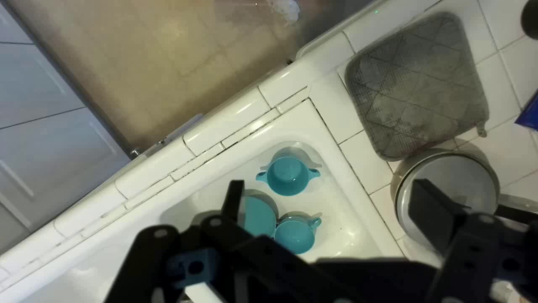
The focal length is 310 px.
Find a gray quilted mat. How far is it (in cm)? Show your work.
Location: (418, 88)
Endpoints: (355, 108), (475, 66)
Size in pixels = √((475 - 355)² + (108 - 66)²) = 127 px
True size ≈ 19.3 cm
Distance = focal length × true size / size in pixels = 310 × 19.3 / 127 = 47.1 cm
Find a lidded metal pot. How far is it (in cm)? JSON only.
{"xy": [466, 178], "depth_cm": 47.3}
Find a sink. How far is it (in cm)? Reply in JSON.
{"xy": [309, 122], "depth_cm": 52.0}
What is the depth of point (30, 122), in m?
1.068
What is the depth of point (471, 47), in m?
0.475
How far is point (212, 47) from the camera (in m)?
1.427
